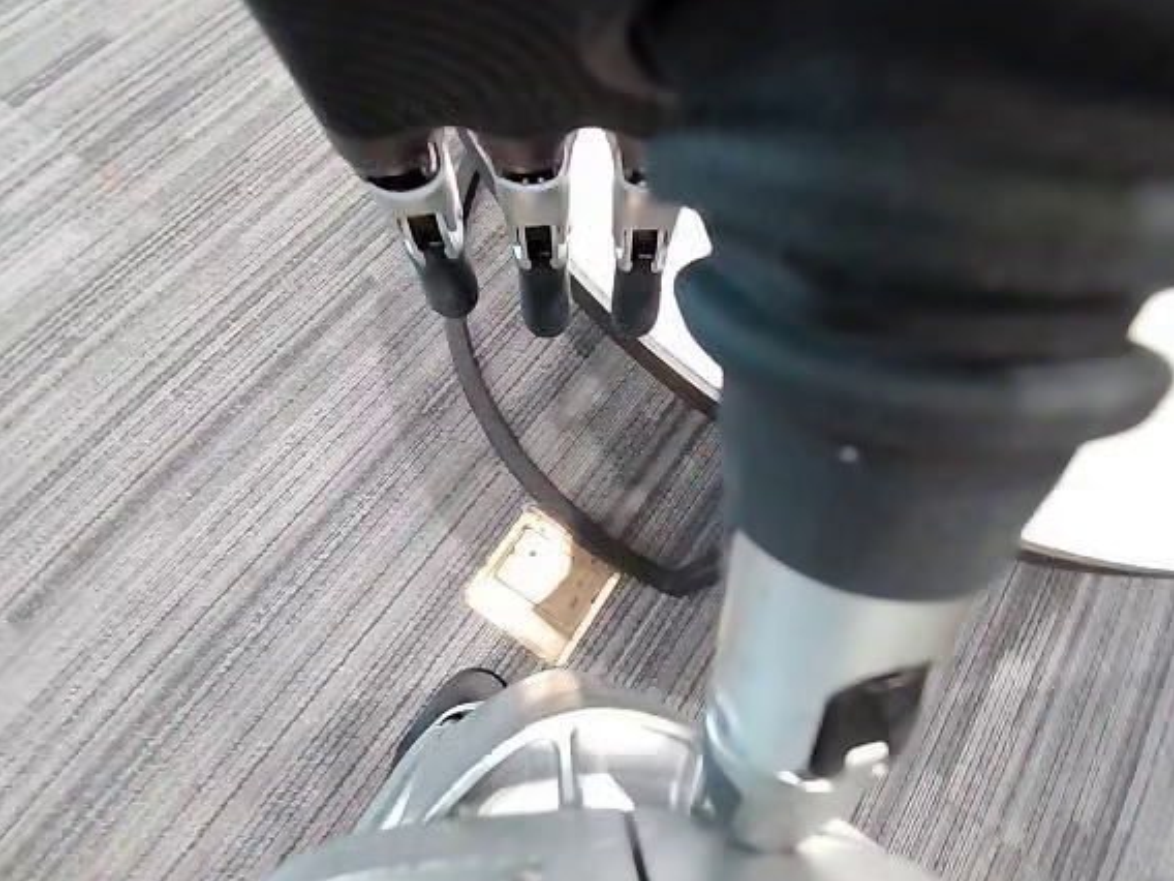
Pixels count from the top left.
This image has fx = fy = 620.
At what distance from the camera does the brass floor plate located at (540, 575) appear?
about 60.4 centimetres
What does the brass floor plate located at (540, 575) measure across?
about 11.3 centimetres
